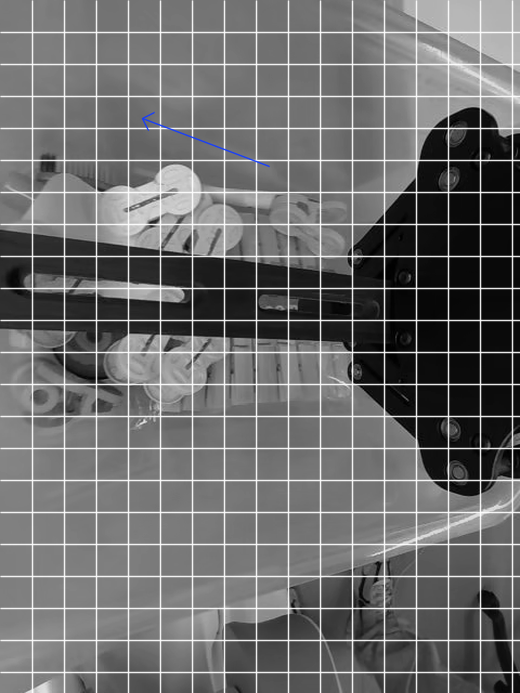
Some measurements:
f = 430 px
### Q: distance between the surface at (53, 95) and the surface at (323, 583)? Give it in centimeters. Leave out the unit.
113.3

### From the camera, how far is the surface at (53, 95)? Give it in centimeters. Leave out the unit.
25.8

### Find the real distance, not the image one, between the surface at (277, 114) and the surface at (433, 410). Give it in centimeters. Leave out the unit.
28.8

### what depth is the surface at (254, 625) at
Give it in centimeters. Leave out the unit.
42.2

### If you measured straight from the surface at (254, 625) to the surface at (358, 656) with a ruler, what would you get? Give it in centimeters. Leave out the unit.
84.5

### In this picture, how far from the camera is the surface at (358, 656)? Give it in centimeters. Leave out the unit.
105.7

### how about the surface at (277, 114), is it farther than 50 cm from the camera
no

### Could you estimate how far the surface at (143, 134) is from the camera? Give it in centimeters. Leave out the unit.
28.4

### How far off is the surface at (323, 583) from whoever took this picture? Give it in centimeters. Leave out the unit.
106.2

